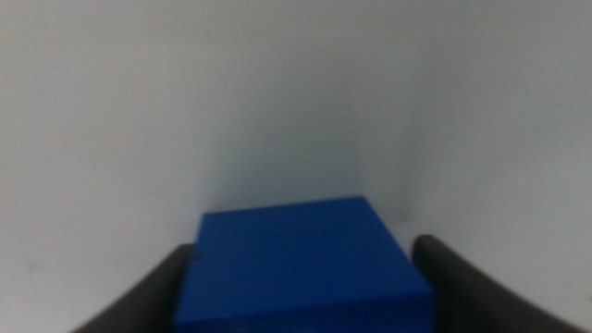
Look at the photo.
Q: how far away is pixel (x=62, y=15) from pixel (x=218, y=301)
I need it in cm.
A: Approximately 8.3 centimetres.
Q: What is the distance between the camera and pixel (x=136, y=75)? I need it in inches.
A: Roughly 4.5 inches.
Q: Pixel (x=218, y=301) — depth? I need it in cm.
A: Maybe 8.8 centimetres.
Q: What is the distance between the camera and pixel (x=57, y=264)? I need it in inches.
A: Somewhere near 4.9 inches.
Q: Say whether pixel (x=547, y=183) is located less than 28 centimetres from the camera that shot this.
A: yep
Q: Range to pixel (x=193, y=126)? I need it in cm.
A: About 11.9 centimetres from the camera.
